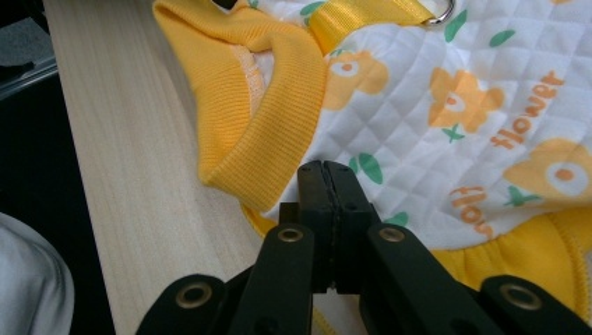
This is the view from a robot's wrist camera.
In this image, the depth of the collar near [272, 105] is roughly 0.086 metres.
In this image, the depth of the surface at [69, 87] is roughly 0.163 metres.
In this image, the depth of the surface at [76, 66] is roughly 0.169 metres.
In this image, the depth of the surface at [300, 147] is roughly 0.093 metres.
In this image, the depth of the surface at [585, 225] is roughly 0.090 metres.
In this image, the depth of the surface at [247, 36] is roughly 0.108 metres.
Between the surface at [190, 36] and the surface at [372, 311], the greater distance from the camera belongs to the surface at [190, 36].
